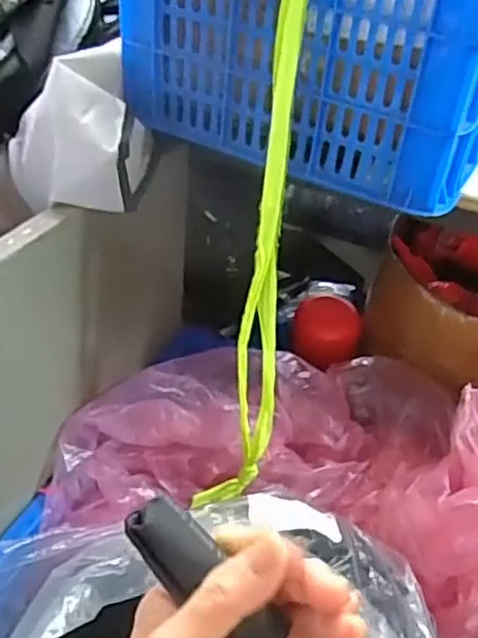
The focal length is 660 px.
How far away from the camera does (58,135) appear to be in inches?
26.12

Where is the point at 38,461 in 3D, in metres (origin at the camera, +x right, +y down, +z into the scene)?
(-0.229, 0.164, 0.777)

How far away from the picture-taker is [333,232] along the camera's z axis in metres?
1.473

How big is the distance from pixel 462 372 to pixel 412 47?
488 millimetres

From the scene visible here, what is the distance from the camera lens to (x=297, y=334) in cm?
105.9

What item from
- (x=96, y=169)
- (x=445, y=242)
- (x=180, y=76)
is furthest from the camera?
(x=445, y=242)

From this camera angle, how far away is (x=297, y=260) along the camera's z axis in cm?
151.8

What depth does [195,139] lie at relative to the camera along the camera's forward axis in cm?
76.6

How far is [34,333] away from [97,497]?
238 mm

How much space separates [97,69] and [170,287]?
1.088 ft

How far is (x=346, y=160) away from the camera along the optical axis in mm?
688

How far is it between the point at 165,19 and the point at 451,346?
1.818ft

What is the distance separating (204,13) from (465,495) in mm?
591

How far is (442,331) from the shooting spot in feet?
2.926

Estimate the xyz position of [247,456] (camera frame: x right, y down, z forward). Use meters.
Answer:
(0.012, 0.168, 0.805)

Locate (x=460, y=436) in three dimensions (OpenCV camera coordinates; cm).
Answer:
(26.2, 13.8, 76.1)

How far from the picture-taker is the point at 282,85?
1.984ft

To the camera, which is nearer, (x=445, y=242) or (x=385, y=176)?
(x=385, y=176)

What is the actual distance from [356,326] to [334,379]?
5.10 inches

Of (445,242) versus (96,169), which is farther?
(445,242)

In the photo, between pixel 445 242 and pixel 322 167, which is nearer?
pixel 322 167

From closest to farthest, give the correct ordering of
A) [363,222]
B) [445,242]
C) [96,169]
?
[96,169], [445,242], [363,222]

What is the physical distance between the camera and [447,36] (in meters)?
0.574
